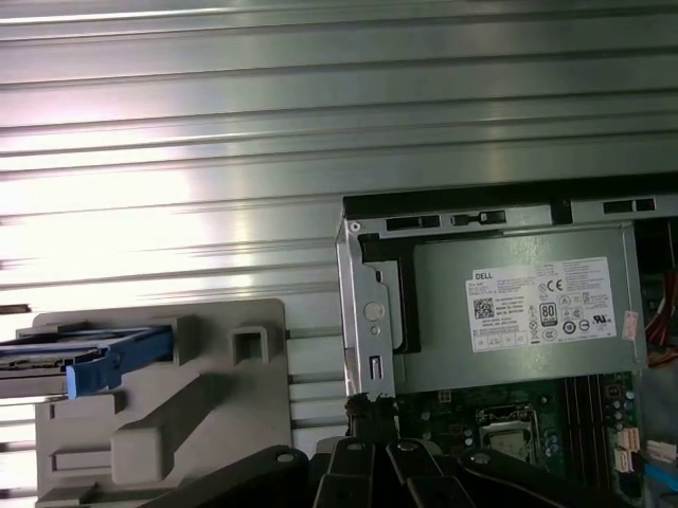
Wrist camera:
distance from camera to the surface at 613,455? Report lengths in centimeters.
About 35.4 centimeters.
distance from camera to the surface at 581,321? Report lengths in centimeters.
About 21.8 centimeters.
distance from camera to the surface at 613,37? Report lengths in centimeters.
About 38.8 centimeters.
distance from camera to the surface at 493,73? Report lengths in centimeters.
About 38.4 centimeters.
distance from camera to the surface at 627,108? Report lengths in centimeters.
About 38.6 centimeters.
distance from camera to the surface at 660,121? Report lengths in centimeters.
About 38.6 centimeters.
